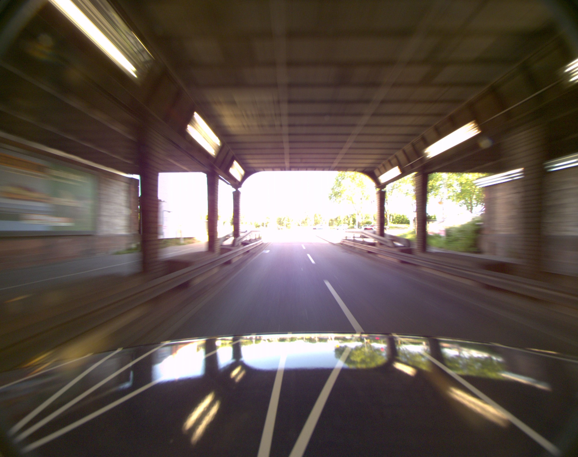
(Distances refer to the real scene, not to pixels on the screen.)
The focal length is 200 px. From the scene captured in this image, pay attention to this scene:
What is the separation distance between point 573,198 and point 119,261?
1874 centimetres

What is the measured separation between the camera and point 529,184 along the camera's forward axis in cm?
392

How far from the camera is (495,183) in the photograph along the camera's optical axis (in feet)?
34.6

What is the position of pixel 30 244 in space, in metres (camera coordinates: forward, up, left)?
(6.95, -0.45, 8.89)

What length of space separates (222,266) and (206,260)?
3.00ft

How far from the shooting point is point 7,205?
637 centimetres

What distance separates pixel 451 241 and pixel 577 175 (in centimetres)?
725

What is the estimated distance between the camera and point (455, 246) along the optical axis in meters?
13.0

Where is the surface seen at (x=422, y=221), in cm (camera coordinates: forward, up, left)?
(730, 32, -474)

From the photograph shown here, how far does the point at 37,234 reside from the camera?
280 inches

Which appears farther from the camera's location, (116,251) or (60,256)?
(116,251)

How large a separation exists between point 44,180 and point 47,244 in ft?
7.54

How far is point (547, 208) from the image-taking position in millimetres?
3932

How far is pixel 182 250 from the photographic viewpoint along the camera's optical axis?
13424 mm

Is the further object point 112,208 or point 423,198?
point 112,208

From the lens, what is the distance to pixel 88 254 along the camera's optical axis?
896 centimetres

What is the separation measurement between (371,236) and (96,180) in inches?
586

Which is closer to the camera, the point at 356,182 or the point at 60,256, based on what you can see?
the point at 60,256

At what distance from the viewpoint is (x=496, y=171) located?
9637mm

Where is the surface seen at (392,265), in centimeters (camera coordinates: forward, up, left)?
(867, -146, -435)

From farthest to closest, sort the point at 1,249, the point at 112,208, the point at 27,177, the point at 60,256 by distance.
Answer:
the point at 112,208 → the point at 60,256 → the point at 27,177 → the point at 1,249

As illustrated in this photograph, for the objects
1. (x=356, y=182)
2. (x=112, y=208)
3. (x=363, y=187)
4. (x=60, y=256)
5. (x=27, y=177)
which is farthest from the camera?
(x=363, y=187)

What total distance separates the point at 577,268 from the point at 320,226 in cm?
6402
